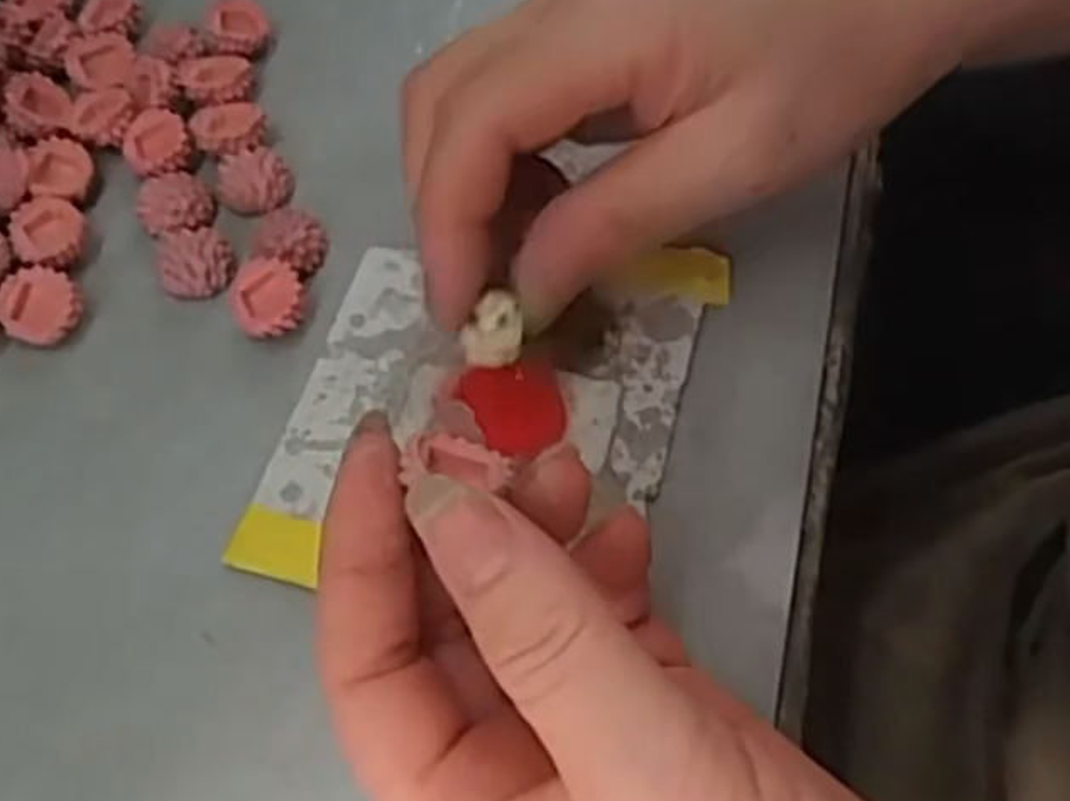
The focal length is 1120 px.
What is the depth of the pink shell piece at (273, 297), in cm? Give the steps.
Edges: (265, 257), (265, 339)
Real size ≈ 2.1 cm
Size in pixels = 339 − 257 = 82 px
Depth = focal length × real size ÷ size in pixels = 1120 × 2.1 ÷ 82 = 28.7 cm
